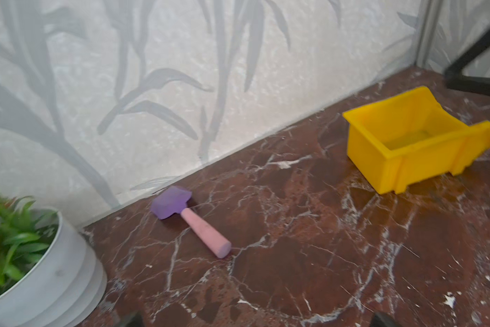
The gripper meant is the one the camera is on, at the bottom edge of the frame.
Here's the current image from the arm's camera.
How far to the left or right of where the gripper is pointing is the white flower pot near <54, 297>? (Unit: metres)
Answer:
left by 0.232 metres
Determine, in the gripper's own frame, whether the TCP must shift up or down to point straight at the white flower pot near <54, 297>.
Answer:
down
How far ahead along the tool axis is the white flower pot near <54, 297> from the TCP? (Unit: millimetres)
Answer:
127 millimetres
